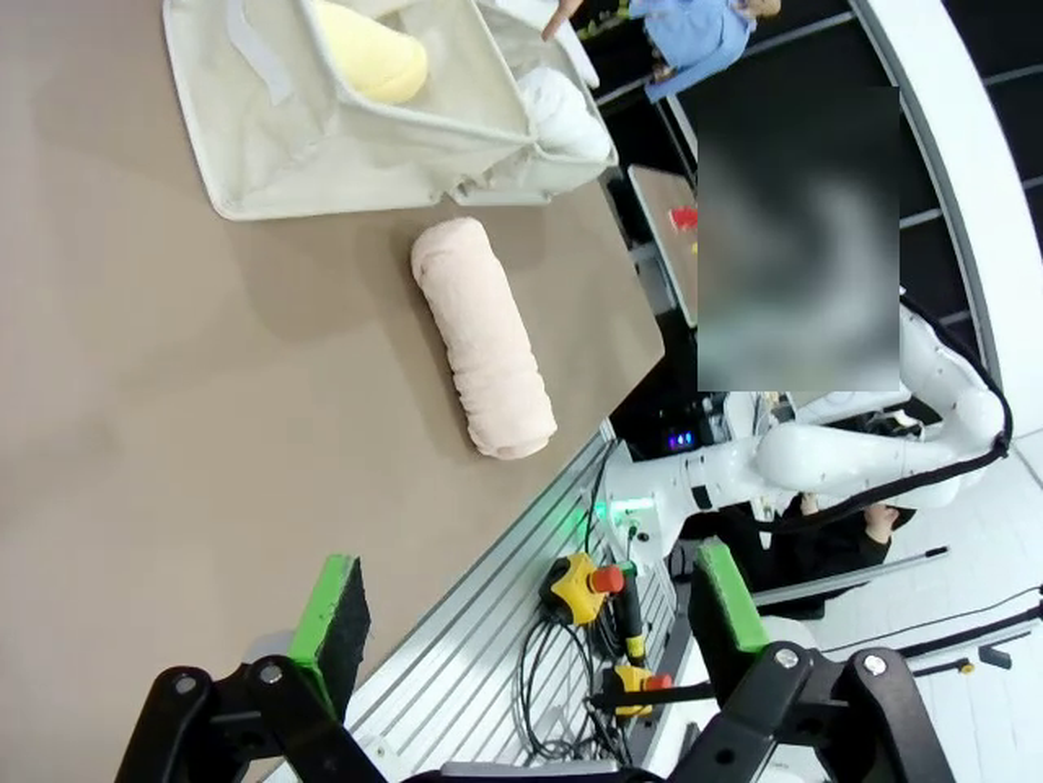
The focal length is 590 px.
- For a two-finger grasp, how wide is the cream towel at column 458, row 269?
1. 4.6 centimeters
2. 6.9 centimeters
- 2
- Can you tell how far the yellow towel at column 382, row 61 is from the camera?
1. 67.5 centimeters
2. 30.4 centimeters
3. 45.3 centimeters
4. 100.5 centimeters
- 3
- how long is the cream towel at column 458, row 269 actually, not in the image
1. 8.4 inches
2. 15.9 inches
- 1
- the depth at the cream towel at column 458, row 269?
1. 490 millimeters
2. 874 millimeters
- 1
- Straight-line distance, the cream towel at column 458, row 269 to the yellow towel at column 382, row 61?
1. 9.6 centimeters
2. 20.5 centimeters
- 2
